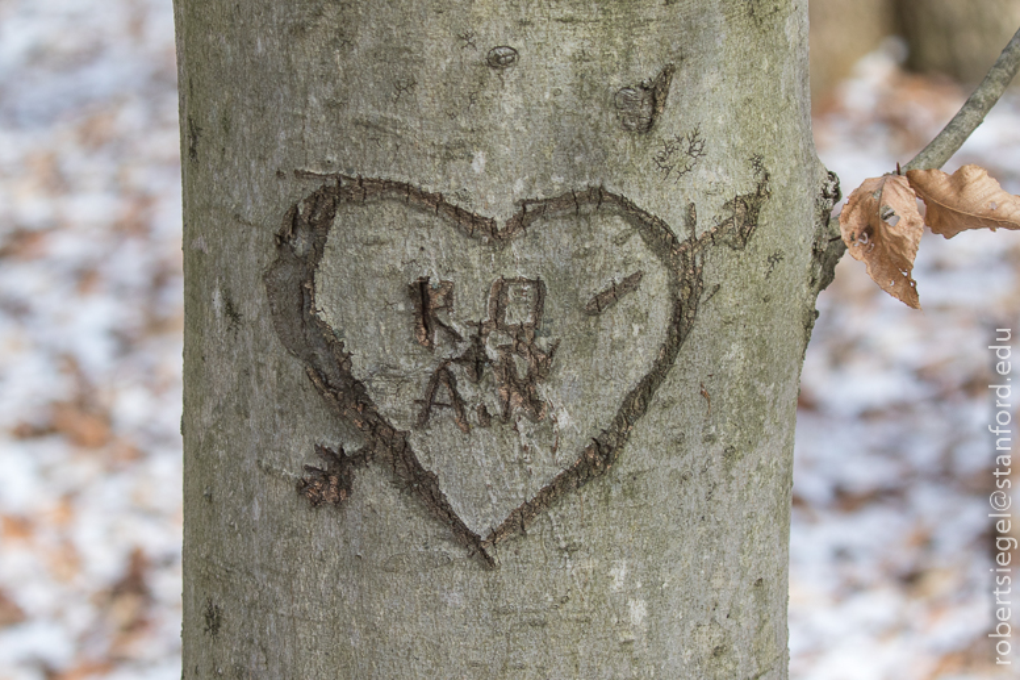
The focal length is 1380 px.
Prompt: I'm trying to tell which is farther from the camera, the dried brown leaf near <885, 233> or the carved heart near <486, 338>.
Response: I think the dried brown leaf.

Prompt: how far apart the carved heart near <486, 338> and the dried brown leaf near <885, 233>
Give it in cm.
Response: My estimate is 24.1 cm.

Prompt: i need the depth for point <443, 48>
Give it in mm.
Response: It's 627 mm away.

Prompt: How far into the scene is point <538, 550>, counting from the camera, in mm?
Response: About 662 mm.

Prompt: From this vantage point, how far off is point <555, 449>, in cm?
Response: I'd say 65.6 cm.

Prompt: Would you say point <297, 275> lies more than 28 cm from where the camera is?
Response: yes

